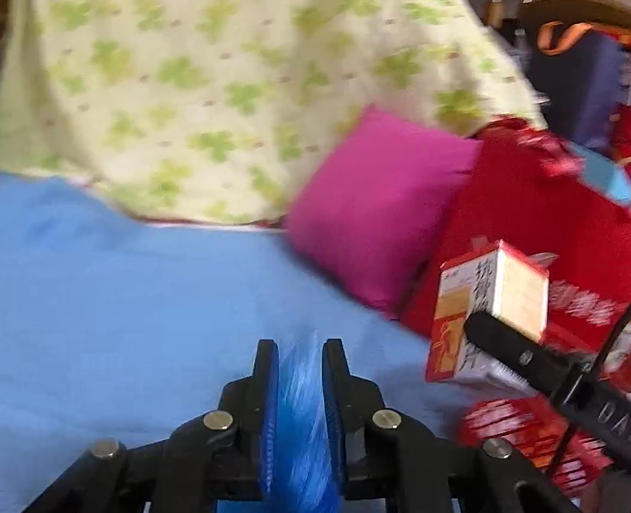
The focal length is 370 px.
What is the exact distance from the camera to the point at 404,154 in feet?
2.138

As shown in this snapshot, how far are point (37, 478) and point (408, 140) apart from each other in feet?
2.470

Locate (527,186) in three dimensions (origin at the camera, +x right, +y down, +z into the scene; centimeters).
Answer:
(28.1, -9.1, 41.8)

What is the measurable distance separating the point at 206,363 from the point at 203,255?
0.281m

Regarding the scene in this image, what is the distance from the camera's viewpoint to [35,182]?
521 millimetres

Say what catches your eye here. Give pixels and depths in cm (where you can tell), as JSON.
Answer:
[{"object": "blue blanket", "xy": [58, 325], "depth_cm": 35.4}, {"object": "crumpled blue plastic bag", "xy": [302, 450]}]

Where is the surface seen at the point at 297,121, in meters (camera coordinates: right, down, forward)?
(-0.047, -0.379, 0.977)

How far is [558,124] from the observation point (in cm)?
72.8

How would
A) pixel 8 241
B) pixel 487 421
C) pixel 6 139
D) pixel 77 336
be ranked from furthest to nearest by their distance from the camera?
pixel 6 139 → pixel 8 241 → pixel 77 336 → pixel 487 421

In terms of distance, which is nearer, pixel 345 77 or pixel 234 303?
pixel 234 303

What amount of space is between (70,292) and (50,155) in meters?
0.632

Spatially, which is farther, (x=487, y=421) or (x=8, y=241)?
(x=8, y=241)

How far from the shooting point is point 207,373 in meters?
0.376

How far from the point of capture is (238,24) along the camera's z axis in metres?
0.892

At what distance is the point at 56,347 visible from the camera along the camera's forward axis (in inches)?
12.76

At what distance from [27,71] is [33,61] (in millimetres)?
47

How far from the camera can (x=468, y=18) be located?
80.9 centimetres

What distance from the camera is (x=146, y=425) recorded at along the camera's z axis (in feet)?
0.945
